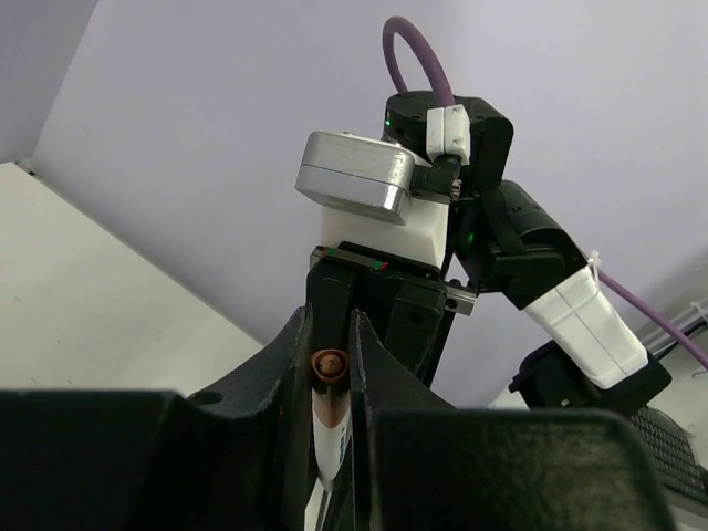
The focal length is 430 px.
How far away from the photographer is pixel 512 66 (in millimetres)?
618

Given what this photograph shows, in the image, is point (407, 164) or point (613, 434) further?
point (407, 164)

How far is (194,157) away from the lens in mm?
718

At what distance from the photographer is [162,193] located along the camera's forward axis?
2.460 ft

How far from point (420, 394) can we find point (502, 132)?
20.1 centimetres

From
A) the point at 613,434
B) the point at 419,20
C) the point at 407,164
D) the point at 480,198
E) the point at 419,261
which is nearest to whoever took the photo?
the point at 613,434

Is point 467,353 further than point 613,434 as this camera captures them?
Yes

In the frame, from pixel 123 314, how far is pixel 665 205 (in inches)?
33.44

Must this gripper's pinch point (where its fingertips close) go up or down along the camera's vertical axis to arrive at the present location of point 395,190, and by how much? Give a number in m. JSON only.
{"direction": "up", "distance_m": 0.045}

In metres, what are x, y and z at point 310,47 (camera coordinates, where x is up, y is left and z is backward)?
(0.325, 0.062, -0.632)

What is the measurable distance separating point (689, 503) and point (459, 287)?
786mm

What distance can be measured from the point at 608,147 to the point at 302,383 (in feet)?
2.33

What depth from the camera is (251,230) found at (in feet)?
2.49

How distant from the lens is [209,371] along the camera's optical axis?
666 millimetres

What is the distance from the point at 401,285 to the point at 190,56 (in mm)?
629

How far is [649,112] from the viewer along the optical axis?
2.051 feet

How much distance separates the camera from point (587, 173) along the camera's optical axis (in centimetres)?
66.8

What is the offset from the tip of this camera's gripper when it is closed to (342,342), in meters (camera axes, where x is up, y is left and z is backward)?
(-0.016, -0.001, -0.050)

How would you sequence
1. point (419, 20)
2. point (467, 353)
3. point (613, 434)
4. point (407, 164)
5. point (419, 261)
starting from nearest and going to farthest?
point (613, 434) < point (407, 164) < point (419, 261) < point (419, 20) < point (467, 353)

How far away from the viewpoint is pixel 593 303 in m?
0.34

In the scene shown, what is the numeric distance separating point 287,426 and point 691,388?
1.09 metres

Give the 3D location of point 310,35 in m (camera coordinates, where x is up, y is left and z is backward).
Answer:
(0.338, 0.061, -0.626)

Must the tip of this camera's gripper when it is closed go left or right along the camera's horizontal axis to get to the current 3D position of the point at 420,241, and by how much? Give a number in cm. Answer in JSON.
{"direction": "right", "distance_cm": 3.6}

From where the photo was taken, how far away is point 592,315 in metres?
0.35

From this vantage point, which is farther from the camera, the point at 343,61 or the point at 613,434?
the point at 343,61

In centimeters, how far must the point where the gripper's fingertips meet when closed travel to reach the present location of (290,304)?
67.5

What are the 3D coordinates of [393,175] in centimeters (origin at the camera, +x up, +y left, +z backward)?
(3.3, -1.5, -15.5)
